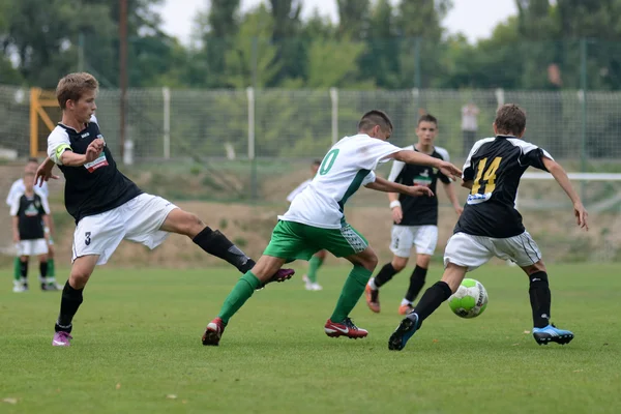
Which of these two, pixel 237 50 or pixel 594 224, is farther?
pixel 237 50

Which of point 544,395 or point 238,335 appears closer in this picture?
point 544,395

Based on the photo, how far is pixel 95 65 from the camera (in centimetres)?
6881

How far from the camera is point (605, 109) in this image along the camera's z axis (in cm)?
5878

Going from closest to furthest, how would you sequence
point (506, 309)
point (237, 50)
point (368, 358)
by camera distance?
point (368, 358), point (506, 309), point (237, 50)

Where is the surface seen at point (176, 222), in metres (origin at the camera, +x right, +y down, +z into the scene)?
(-1.10, 0.12, 16.72)

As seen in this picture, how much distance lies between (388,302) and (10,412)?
17282mm

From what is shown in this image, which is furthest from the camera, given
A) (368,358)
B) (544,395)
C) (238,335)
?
(238,335)

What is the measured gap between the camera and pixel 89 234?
16.2 meters

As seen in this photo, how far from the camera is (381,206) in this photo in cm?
5809

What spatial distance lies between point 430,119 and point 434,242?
5.18 feet

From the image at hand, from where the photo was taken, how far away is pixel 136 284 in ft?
121

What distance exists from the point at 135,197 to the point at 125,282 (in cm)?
2168

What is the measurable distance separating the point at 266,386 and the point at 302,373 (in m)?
1.12

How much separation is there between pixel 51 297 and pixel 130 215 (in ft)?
44.0

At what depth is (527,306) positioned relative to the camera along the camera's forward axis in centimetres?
2580

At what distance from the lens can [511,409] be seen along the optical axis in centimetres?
1084

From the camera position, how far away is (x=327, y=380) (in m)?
12.7

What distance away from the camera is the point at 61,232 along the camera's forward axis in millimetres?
54937

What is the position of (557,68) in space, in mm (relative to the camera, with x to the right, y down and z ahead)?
(8084, -4525, 66875)

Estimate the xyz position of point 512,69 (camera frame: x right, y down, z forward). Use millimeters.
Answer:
(6992, -4739, 70562)

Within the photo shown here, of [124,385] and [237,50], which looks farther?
[237,50]

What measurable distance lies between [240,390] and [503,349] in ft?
15.4
